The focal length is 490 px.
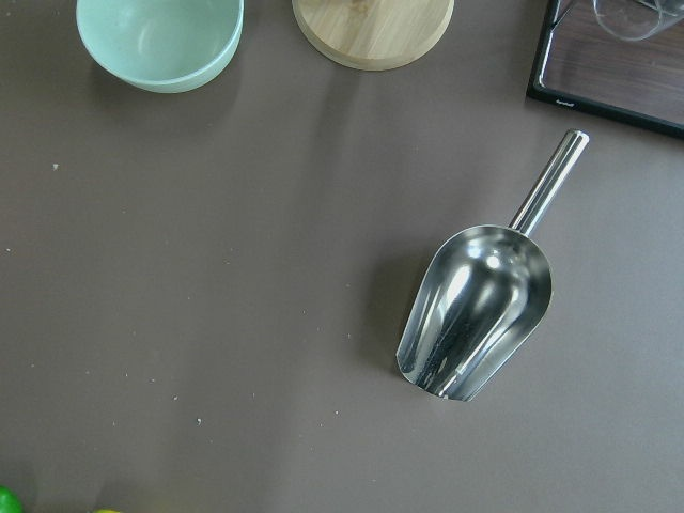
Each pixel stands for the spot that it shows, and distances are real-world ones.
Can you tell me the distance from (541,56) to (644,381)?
0.977ft

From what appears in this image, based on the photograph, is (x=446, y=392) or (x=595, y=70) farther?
(x=595, y=70)

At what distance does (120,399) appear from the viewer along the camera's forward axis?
408 millimetres

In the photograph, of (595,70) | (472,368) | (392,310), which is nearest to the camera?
(472,368)

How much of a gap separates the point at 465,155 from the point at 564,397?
22.3cm

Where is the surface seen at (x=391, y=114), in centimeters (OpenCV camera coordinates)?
(4.4, -12.7, 44.7)

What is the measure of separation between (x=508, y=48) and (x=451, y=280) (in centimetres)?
23.0

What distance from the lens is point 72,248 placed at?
1.393 ft

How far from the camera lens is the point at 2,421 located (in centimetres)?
40.3

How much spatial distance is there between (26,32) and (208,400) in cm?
37.4

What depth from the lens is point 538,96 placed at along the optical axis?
1.464 ft

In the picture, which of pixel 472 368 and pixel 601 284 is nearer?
pixel 472 368

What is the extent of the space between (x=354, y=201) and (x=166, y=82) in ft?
0.59

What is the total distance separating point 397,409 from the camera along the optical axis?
410mm

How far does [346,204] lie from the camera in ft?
1.42

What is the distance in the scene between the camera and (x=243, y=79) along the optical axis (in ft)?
1.47

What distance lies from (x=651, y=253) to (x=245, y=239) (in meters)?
0.35

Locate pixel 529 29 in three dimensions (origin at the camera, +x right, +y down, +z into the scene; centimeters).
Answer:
(17.4, -21.1, 46.1)

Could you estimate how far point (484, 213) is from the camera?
17.13 inches

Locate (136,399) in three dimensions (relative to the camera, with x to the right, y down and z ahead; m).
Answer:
(-0.171, 0.119, 0.408)

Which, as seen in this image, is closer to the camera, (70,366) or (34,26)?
(70,366)

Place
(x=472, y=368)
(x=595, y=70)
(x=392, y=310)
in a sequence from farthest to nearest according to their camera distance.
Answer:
(x=595, y=70), (x=392, y=310), (x=472, y=368)

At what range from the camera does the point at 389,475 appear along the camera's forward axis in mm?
403
